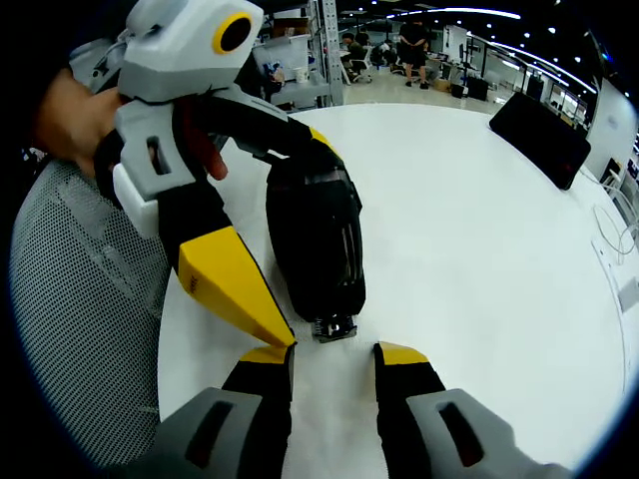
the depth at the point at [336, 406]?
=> 10.2 cm.
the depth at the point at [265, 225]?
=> 19.6 cm.
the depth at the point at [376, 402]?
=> 10.1 cm.
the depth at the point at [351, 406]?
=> 10.1 cm.
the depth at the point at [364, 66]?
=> 273.8 cm.
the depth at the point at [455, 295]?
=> 13.5 cm.
